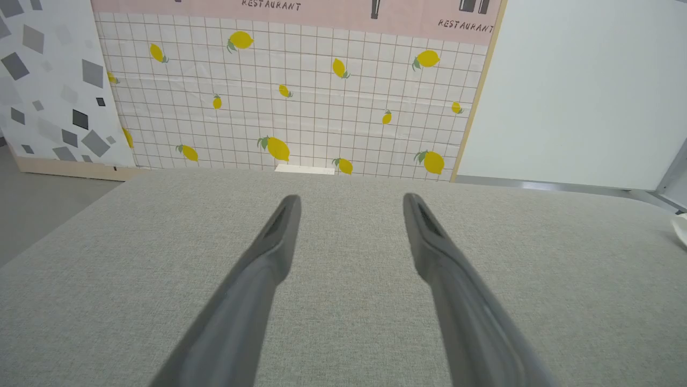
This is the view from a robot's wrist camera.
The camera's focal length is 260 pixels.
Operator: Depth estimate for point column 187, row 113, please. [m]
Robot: 0.952 meters.
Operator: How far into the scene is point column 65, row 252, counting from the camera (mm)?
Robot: 289 millimeters.
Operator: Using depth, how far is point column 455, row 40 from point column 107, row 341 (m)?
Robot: 1.011 meters.
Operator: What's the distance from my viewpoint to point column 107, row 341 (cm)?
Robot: 20.5 centimeters.
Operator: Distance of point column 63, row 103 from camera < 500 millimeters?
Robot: No.
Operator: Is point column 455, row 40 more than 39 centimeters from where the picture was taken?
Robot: Yes.
